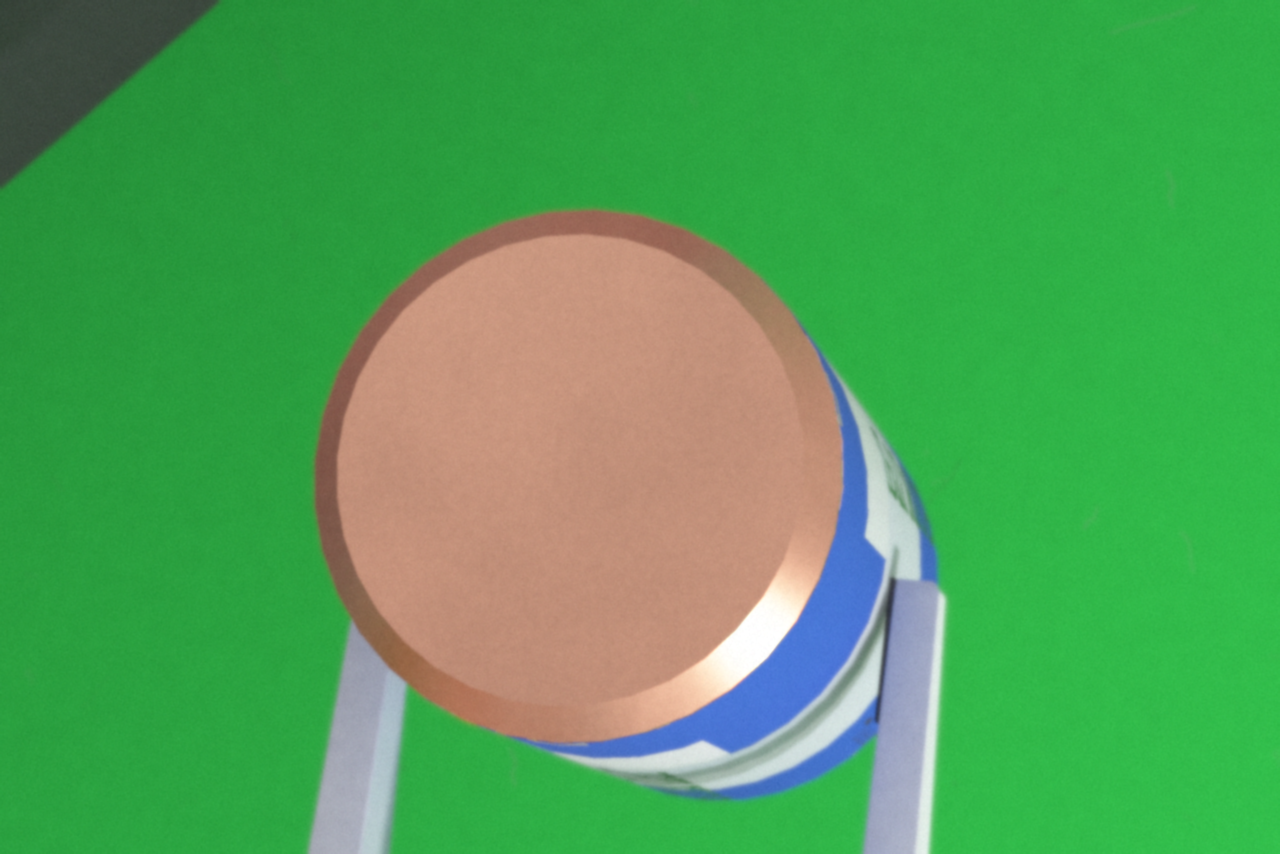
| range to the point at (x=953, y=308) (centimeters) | 74 |
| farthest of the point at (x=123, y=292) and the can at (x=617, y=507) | point at (x=123, y=292) |
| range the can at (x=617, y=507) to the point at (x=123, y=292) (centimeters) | 32 |
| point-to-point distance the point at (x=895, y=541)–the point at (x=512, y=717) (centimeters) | 8 |
